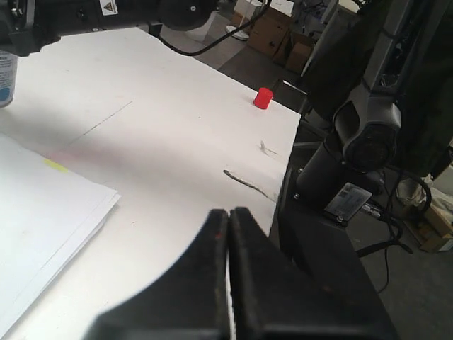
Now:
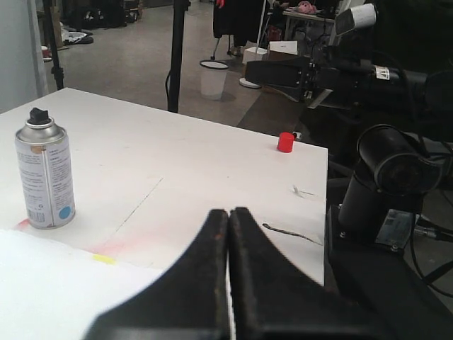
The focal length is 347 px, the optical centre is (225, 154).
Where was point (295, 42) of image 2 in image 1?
[291, 3]
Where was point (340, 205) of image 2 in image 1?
[300, 170]
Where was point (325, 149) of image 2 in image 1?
[298, 115]
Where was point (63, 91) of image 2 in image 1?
out of view
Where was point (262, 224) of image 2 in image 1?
[223, 170]
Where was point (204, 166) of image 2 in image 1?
[177, 101]
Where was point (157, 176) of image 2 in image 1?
[127, 97]
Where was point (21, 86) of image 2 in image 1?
out of view
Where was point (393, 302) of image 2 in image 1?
[326, 264]
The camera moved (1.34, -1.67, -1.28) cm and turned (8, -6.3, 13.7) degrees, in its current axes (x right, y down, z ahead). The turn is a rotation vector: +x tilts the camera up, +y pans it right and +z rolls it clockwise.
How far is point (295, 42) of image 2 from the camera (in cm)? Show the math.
Same point in image 1: (291, 3)
Lens distortion: small
Corrected for the turn = (291, 3) rotated by (-8, 6.3, -13.7) degrees = (295, 40)
Disparity in y = 40 - 42 = -2 px, too small to triangulate
Depth by eye: about 369.2 cm
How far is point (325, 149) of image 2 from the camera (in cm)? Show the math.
Same point in image 1: (298, 115)
Lens distortion: small
Corrected for the turn = (298, 115) rotated by (-8, 6.3, -13.7) degrees = (332, 142)
Disparity in x = 332 - 325 = 7 px, too small to triangulate
Depth by eye: about 80.8 cm
